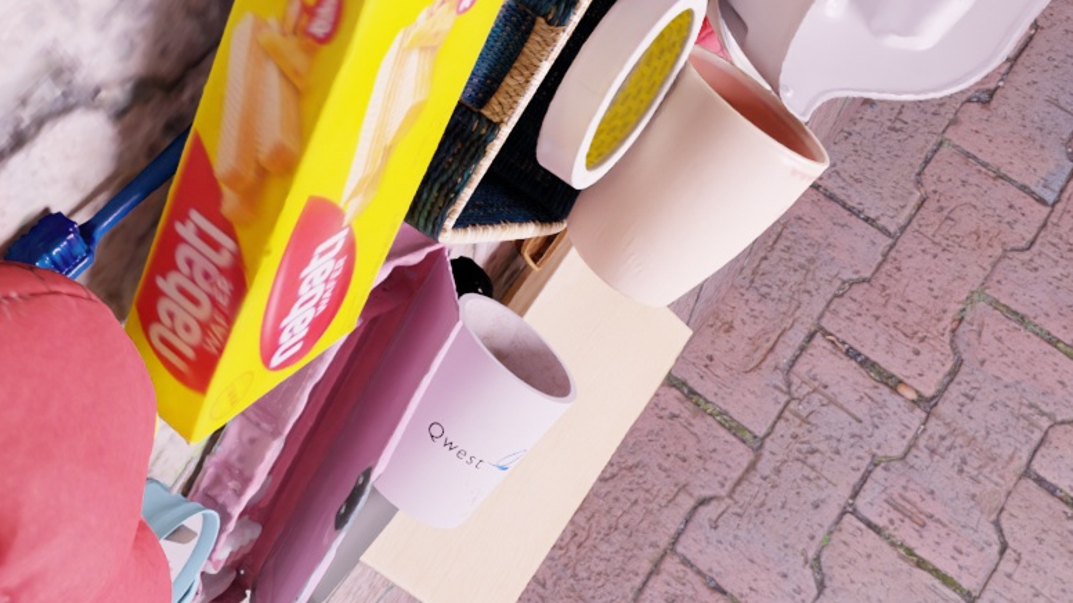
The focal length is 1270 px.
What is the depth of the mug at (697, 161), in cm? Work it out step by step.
Edge pixels: (770, 91), (616, 291)
Real size ≈ 11.9 cm
Size in the image = √((770 - 616)² + (291 - 91)²) = 252 px
Distance = focal length · real size / size in the image = 1270 · 11.9 / 252 = 60.0 cm
